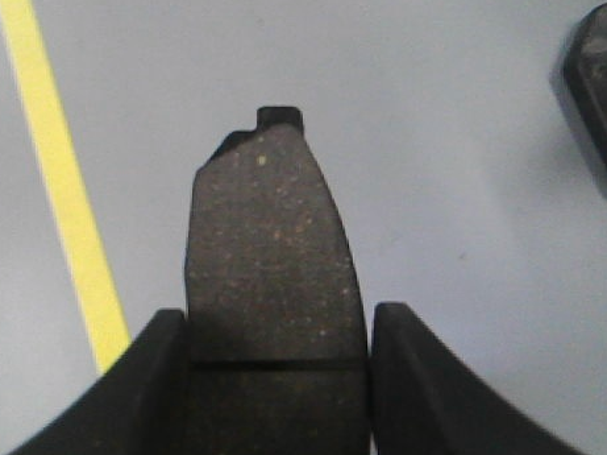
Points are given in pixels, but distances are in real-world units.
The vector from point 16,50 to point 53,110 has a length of 12.3 cm.
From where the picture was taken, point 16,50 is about 105.2 cm away.
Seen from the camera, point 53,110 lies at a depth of 104.1 cm.
